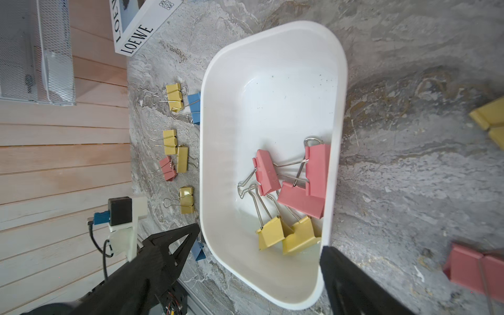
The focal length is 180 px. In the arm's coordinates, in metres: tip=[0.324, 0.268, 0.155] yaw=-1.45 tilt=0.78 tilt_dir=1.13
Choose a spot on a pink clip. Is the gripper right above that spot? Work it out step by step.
Pink clip: pixel (293, 197)
Going straight down, the gripper lands at: (316, 198)
Gap right in the image ≈ -0.026 m
Gap up in the image ≈ -0.004 m
Image right, in the arm's axes = (cos(yaw), sin(yaw)) = (cos(-1.45), sin(-1.45)) = (0.121, -0.993)
Image up, in the arm's axes = (-sin(yaw), cos(yaw)) = (0.993, 0.121)
Move = gap right × image right + gap up × image up = -0.026 × (0.121, -0.993) + (-0.004) × (0.993, 0.121) = (-0.007, 0.025) m
New position = tip + move = (0.324, 0.268) + (-0.007, 0.025) = (0.317, 0.293) m
Length of the move = √((-0.007)² + 0.025²) = 0.026 m
Lined up (within 0.02 m)? 0.026 ≥ 0.02, so no
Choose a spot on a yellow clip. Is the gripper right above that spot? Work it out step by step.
Yellow clip: pixel (182, 153)
Going straight down, the gripper lands at: (316, 198)
Gap right in the image ≈ -0.258 m
Gap up in the image ≈ 0.032 m
Image right, in the arm's axes = (cos(yaw), sin(yaw)) = (cos(-1.45), sin(-1.45)) = (0.121, -0.993)
Image up, in the arm's axes = (-sin(yaw), cos(yaw)) = (0.993, 0.121)
Move = gap right × image right + gap up × image up = -0.258 × (0.121, -0.993) + 0.032 × (0.993, 0.121) = (0.001, 0.260) m
New position = tip + move = (0.324, 0.268) + (0.001, 0.260) = (0.325, 0.528) m
Length of the move = √(0.001² + 0.260²) = 0.260 m
Lined up (within 0.02 m)? 0.260 ≥ 0.02, so no
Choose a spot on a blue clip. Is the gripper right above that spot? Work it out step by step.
Blue clip: pixel (193, 99)
Going straight down, the gripper lands at: (316, 198)
Gap right in the image ≈ -0.215 m
Gap up in the image ≈ 0.126 m
Image right, in the arm's axes = (cos(yaw), sin(yaw)) = (cos(-1.45), sin(-1.45)) = (0.121, -0.993)
Image up, in the arm's axes = (-sin(yaw), cos(yaw)) = (0.993, 0.121)
Move = gap right × image right + gap up × image up = -0.215 × (0.121, -0.993) + 0.126 × (0.993, 0.121) = (0.099, 0.229) m
New position = tip + move = (0.324, 0.268) + (0.099, 0.229) = (0.423, 0.497) m
Length of the move = √(0.099² + 0.229²) = 0.249 m
Lined up (within 0.02 m)? 0.249 ≥ 0.02, so no
